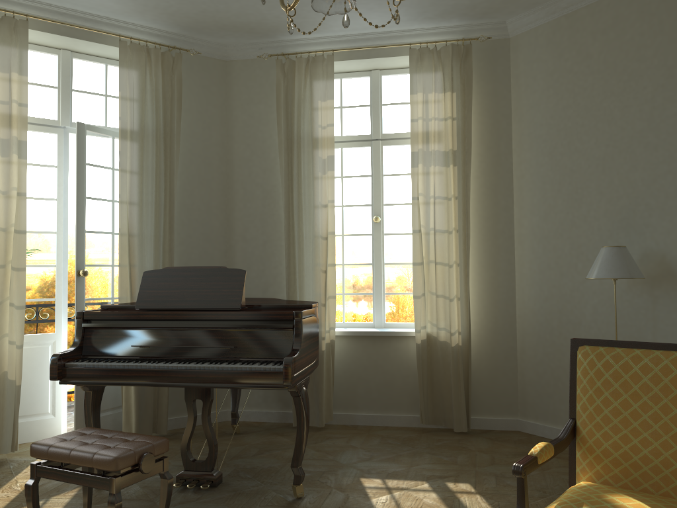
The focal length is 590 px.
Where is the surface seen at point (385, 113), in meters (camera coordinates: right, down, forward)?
(0.46, -1.38, 5.78)

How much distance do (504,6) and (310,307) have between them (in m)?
3.08

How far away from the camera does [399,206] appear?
572cm

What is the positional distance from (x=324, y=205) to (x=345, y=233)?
2.03 feet

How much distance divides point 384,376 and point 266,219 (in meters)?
1.84

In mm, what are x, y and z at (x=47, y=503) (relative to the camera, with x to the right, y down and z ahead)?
(-1773, 1519, 3578)

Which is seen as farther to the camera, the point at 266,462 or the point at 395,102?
the point at 395,102

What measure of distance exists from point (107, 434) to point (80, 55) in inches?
145

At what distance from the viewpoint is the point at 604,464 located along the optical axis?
2280 mm

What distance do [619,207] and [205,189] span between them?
3585 millimetres

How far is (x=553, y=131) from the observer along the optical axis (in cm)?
489

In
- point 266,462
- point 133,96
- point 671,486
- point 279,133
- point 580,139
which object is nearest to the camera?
point 671,486

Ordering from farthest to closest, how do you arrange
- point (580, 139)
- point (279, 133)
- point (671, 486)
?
point (279, 133) > point (580, 139) > point (671, 486)

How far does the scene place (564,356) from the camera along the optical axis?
4.78 metres

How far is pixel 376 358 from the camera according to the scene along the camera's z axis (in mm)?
5384

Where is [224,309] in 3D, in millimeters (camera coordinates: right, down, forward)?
(-717, 351, 3686)

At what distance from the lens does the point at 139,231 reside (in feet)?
16.4

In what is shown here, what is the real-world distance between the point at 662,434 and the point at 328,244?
138 inches

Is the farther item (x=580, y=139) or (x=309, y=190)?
(x=309, y=190)

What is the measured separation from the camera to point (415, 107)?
523 cm

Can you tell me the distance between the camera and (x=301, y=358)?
3487 millimetres

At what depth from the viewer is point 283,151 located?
5398 mm

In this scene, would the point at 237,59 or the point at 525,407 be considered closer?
the point at 525,407
